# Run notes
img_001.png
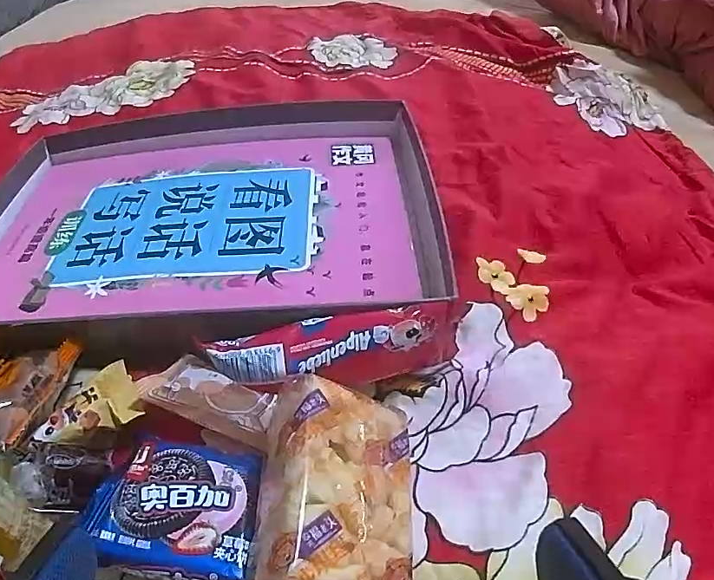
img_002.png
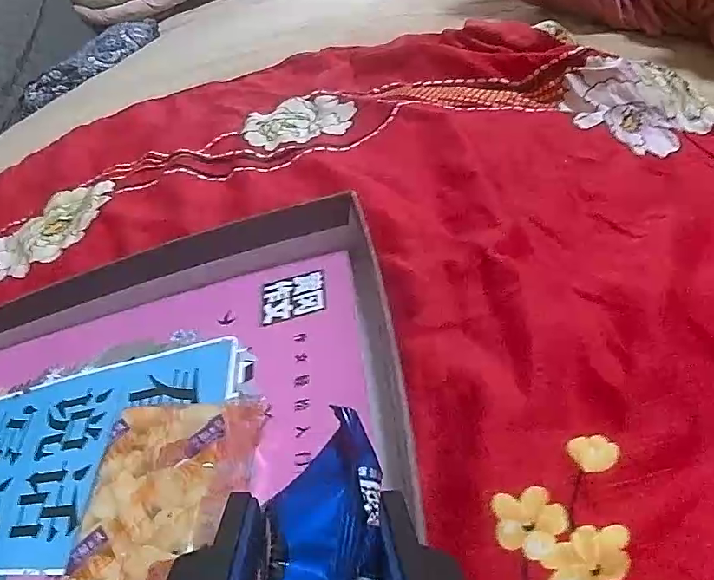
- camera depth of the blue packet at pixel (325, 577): 9.6 cm
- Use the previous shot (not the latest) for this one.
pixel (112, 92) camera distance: 49.2 cm
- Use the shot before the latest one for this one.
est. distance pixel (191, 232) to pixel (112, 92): 29.5 cm
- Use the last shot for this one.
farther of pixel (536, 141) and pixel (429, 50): Pixel (429, 50)
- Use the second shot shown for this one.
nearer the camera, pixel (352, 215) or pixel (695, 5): Pixel (352, 215)
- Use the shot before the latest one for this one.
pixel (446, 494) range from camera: 19.2 cm
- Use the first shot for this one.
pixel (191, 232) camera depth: 31.2 cm
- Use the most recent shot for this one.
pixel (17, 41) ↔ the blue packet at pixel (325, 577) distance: 152.0 cm
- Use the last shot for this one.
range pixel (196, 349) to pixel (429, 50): 32.5 cm
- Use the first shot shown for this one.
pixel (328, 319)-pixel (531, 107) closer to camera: Pixel (328, 319)
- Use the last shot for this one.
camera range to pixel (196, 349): 24.0 cm
